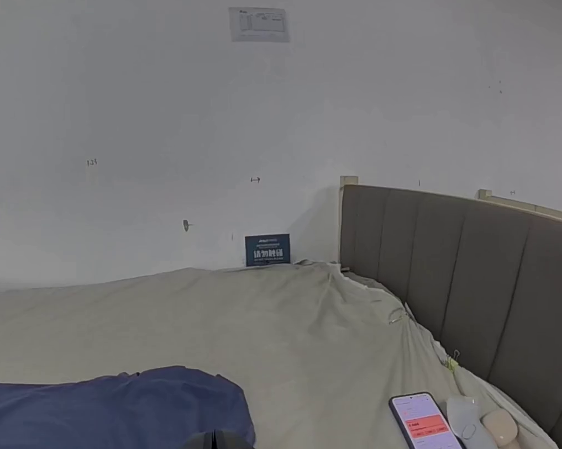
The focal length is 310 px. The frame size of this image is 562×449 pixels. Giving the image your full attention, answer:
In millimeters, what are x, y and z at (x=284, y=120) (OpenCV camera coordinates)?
(25, -401, 1191)

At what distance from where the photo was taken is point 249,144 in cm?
117.2

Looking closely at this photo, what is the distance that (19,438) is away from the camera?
10.64 inches

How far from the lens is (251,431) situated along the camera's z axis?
35.9 cm

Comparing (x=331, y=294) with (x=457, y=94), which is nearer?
(x=331, y=294)

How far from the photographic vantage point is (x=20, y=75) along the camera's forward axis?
901 millimetres

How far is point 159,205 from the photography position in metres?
1.120

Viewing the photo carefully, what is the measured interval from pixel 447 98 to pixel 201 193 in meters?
1.220

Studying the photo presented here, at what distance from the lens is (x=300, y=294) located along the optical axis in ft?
2.823

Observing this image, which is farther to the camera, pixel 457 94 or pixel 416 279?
pixel 457 94

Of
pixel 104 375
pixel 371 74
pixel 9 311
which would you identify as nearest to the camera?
pixel 104 375

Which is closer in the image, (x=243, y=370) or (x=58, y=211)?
(x=243, y=370)

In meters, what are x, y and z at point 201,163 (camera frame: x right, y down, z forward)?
(-0.283, -0.234, 1.139)

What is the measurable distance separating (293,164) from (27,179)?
1.054 m

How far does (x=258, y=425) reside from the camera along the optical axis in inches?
14.88

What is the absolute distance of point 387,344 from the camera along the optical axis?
577mm

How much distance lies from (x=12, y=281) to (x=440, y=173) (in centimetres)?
196.3

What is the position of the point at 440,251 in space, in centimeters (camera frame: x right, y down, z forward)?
(34.0, 4.1, 62.5)

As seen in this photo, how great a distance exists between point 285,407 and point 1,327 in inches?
32.16

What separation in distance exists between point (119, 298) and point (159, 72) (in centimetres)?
83.5

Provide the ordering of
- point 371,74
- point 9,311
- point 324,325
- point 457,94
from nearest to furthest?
point 324,325, point 9,311, point 371,74, point 457,94

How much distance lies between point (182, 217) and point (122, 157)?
0.324 metres

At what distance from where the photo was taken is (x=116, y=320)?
2.263 ft
